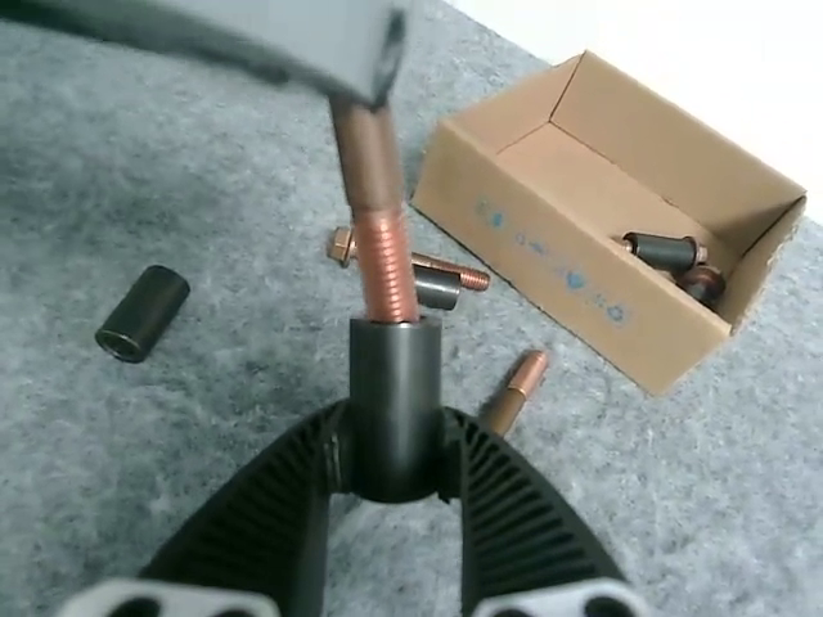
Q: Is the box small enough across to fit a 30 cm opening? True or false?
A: true
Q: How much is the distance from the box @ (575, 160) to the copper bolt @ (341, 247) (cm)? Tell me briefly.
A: The Euclidean distance from the box @ (575, 160) to the copper bolt @ (341, 247) measures 18.4 cm.
